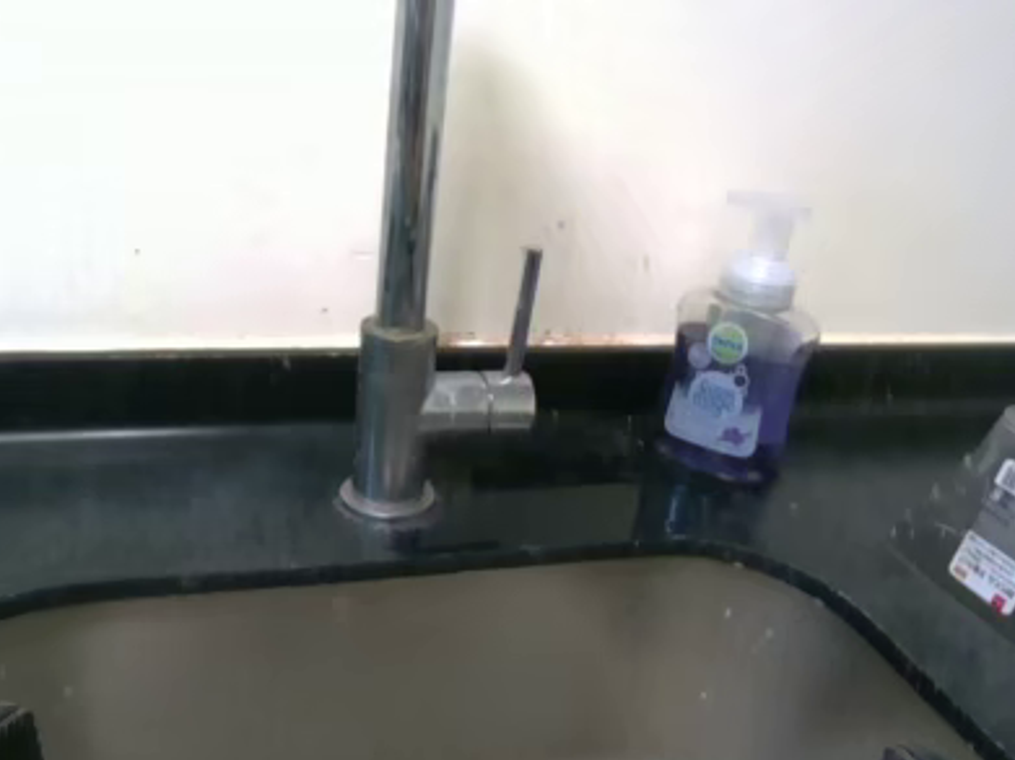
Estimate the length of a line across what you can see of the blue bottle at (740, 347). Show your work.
Real span ≈ 16.2 cm
Opposite edges: (701, 471), (788, 199)
Apparent span = √((788 - 701)² + (471 - 199)²) = 286 px
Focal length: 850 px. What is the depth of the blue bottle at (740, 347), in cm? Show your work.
Depth = focal length × real span / apparent span = 850 × 16.2 / 286 = 48.1 cm
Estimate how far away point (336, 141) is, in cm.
45.8
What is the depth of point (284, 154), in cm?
45.4
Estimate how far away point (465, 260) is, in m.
0.513
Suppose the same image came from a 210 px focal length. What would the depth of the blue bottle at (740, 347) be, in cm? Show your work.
Depth = focal length × real span / apparent span = 210 × 16.2 / 286 = 11.9 cm
